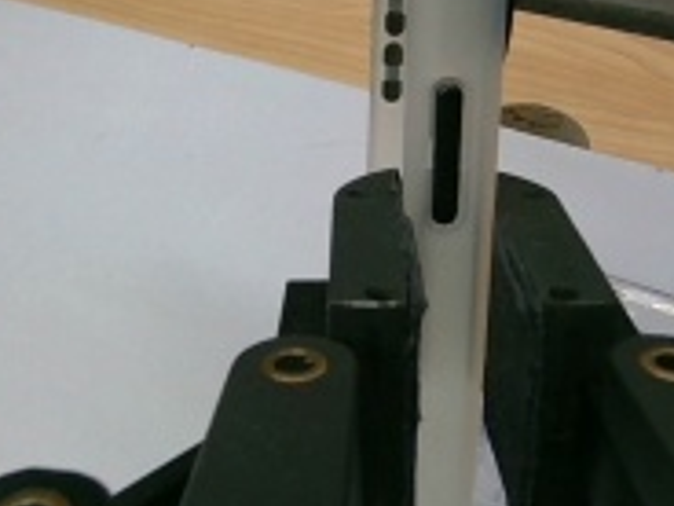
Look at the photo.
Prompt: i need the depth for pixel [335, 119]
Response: 30.4 cm

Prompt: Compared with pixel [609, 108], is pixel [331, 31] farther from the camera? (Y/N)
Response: Y

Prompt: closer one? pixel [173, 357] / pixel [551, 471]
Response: pixel [551, 471]

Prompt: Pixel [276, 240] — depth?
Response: 27.1 cm

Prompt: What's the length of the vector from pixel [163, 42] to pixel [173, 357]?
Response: 16.2 cm

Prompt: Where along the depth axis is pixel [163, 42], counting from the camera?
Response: 34.8 cm

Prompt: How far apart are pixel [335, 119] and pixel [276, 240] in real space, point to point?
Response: 6.1 cm

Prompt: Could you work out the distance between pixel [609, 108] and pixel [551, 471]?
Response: 26.7 cm

